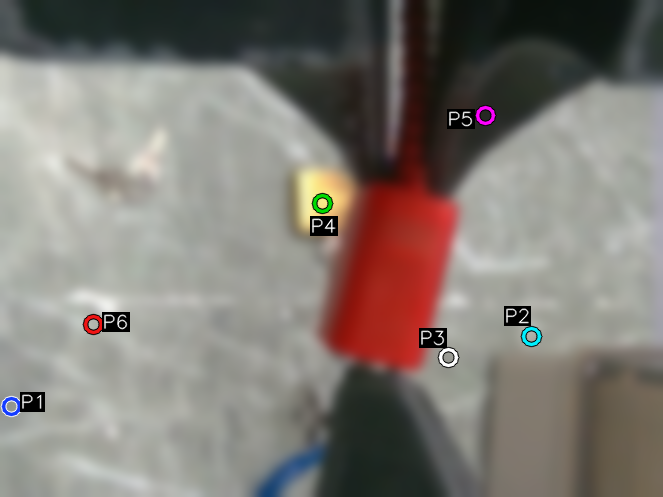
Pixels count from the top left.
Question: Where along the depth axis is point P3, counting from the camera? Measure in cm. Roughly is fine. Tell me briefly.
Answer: From the lens, point P3 is about 56 cm away.

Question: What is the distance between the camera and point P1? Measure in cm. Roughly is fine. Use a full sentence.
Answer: The distance between the camera and point P1 comes out to 40 cm.

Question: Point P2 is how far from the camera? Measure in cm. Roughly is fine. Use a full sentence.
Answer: In this image, the depth of point P2 is roughly 61 cm.

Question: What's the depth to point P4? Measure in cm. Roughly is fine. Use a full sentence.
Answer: Judging by eye, point P4 is 49 cm from the camera.

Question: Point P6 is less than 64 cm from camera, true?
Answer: Yes

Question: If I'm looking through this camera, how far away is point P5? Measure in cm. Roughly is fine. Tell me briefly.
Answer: Point P5 sits 9 cm from the camera.

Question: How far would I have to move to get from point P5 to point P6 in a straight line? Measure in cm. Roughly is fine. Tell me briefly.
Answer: Straight-line distance, point P5 to point P6: 38 cm.

